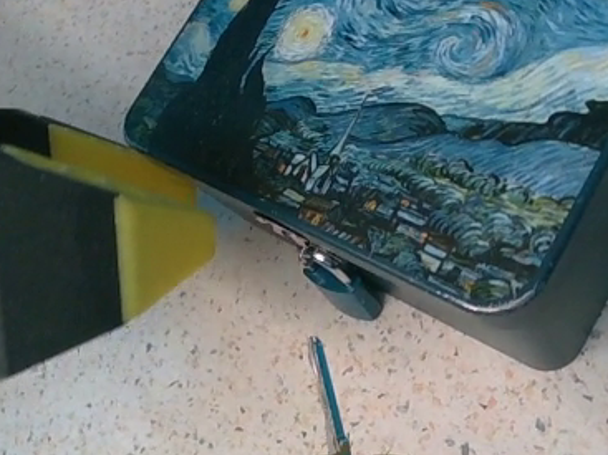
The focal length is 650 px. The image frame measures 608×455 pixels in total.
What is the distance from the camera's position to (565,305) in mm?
170

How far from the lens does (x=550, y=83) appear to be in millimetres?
167

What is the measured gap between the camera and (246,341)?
27.7 cm

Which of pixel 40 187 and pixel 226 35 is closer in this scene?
pixel 40 187

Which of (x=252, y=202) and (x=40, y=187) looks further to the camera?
(x=252, y=202)

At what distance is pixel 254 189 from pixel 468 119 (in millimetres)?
69

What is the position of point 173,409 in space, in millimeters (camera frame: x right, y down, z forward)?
(-56, 79, 282)

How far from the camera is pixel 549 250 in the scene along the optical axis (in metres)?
0.150

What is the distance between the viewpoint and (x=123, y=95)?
1.290 feet

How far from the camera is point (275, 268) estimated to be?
28.4 centimetres

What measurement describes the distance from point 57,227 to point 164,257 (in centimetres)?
3.0

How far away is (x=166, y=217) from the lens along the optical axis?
184 mm

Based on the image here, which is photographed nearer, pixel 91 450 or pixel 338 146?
pixel 338 146

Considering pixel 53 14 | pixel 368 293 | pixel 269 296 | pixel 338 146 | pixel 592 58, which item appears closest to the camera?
pixel 592 58

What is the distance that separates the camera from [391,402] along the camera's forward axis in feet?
0.765

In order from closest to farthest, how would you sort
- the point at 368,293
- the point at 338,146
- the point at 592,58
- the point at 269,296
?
the point at 592,58, the point at 338,146, the point at 368,293, the point at 269,296

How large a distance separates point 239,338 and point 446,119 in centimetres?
14.3

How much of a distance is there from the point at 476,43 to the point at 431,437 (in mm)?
131

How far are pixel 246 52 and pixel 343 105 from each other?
5.3 centimetres

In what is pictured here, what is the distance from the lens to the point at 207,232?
201 millimetres

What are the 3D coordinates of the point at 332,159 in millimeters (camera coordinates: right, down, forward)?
(9, -20, 195)

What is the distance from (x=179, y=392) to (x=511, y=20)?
200 millimetres

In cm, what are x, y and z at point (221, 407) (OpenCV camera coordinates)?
(-3.4, 7.5, 27.0)
